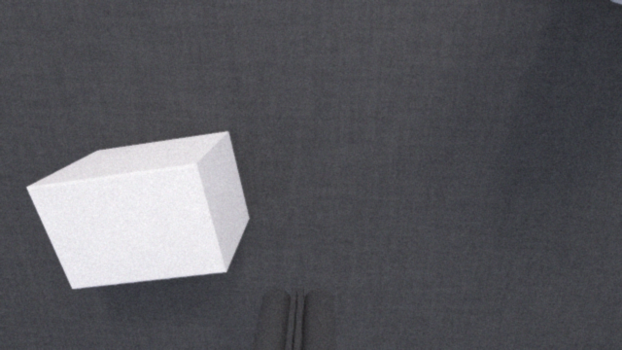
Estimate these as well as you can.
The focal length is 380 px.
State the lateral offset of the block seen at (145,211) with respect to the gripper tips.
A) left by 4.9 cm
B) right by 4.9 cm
A
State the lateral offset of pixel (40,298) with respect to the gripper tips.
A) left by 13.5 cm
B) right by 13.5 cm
A
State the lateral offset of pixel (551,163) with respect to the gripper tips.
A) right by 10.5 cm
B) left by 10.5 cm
A
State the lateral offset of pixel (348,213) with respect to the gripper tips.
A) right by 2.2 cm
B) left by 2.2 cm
A
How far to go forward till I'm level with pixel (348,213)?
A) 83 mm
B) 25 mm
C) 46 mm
B
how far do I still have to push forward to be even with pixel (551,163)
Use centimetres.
2.3 cm
